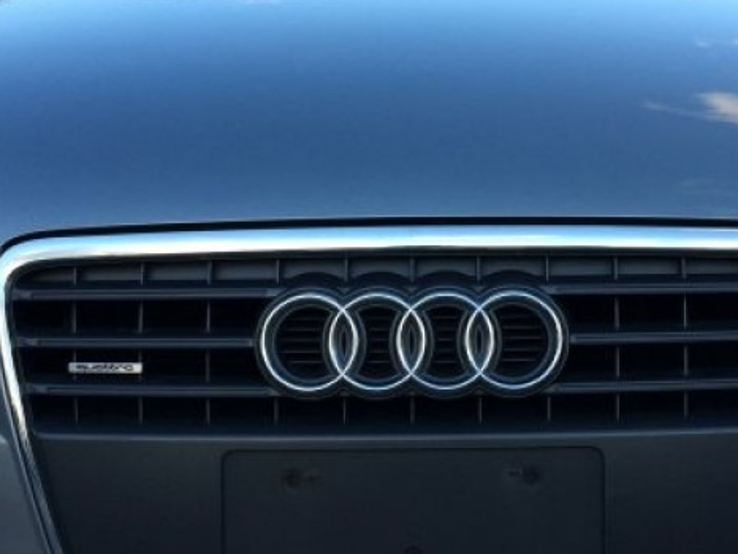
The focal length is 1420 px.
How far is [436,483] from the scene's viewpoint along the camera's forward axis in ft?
4.76

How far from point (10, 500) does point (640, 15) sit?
1.04 metres

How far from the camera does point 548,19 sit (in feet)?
6.25

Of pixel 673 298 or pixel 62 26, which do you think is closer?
pixel 673 298

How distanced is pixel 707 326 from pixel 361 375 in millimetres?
367

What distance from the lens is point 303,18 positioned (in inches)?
76.2

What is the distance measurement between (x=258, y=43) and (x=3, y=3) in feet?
1.90

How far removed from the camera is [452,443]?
4.72ft

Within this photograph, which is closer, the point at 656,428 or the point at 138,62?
the point at 656,428

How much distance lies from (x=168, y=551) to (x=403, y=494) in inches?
10.1

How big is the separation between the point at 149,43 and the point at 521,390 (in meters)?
0.75

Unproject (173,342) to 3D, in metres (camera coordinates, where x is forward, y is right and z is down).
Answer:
(1.48, -0.20, 0.07)

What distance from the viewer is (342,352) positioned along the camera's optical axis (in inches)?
56.4

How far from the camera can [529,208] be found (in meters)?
1.46

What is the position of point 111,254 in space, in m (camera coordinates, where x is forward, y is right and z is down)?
(1.49, -0.27, -0.02)

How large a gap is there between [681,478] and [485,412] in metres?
0.21

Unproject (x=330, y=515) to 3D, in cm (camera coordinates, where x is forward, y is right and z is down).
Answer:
(146, -4, 25)

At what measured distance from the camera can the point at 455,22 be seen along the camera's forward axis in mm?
1877

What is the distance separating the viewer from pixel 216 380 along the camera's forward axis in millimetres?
1488

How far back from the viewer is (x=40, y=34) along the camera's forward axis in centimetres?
197
